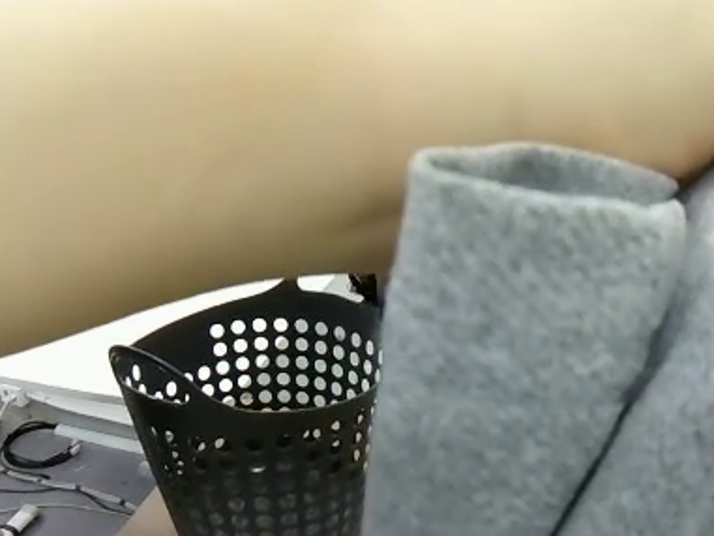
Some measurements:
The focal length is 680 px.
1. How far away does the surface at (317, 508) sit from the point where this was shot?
approx. 21.6 in
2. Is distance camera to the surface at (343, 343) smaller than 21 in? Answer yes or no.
no
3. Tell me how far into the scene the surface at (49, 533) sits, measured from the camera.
approx. 71.1 in
